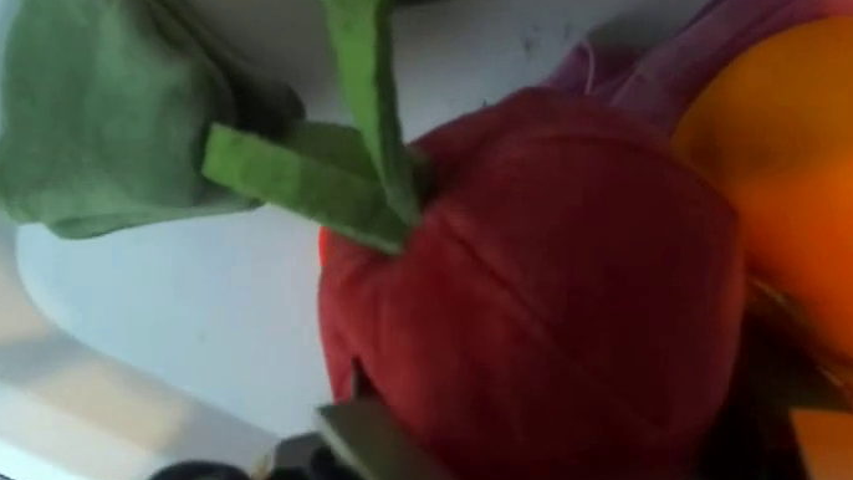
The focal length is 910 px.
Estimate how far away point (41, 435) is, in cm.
26.5
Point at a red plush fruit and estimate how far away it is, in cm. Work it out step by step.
Pixel: (539, 333)
Opposite edges: (423, 206), (702, 440)
Apparent span = √((702 − 423)² + (440 − 206)²) = 364 px
Real span ≈ 5.2 cm
Distance from the camera = focal length × real span / apparent span = 910 × 5.2 / 364 = 13.0 cm
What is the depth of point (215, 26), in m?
0.214
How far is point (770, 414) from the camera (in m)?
0.138
